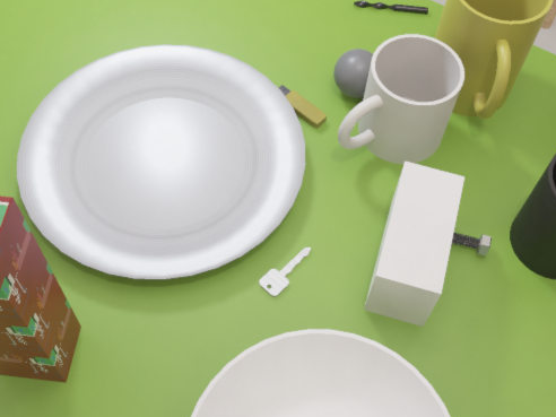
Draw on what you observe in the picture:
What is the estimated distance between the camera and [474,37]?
57.5 centimetres

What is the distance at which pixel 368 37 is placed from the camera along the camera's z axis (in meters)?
0.696

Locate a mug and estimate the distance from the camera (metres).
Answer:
[488,37], 0.569 metres

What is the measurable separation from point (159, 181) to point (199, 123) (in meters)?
0.067

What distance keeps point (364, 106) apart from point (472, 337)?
194 millimetres

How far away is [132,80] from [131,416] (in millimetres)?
295

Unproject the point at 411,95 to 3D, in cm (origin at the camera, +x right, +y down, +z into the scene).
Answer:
(12.0, -10.2, 64.9)

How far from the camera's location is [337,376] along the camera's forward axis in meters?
0.510

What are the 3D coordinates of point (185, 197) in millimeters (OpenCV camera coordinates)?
(-75, -9, 592)

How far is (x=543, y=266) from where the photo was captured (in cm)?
55.9

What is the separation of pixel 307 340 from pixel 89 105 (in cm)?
28.6

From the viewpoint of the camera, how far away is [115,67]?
64.5cm

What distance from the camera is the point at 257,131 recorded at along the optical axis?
622 mm

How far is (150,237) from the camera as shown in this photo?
0.568m

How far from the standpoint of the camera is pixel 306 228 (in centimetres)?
58.5

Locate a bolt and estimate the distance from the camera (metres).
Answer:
(474, 242), 0.571 metres
